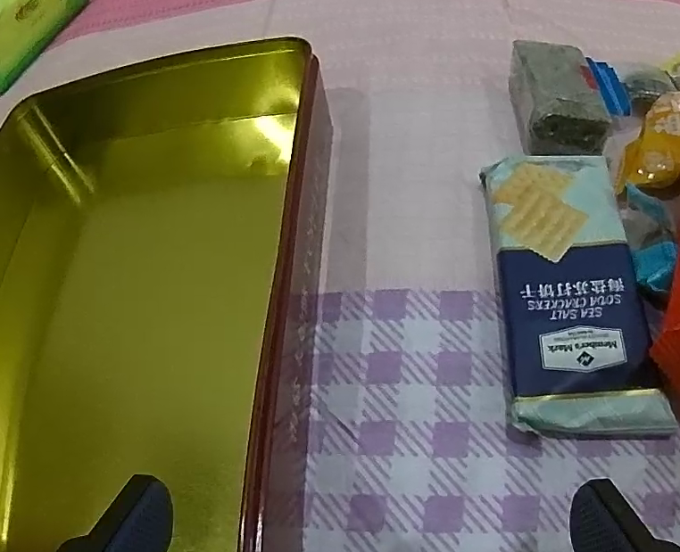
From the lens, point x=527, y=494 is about 16.5 cm away.
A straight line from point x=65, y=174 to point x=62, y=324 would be 10.3 cm long.
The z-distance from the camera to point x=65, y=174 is 28.8 cm.
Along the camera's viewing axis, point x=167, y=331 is 22.2 cm out.
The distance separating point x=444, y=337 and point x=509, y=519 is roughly 7.1 cm.
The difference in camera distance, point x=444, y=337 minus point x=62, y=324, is -3.3 cm.
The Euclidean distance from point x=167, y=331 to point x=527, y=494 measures 15.4 cm.
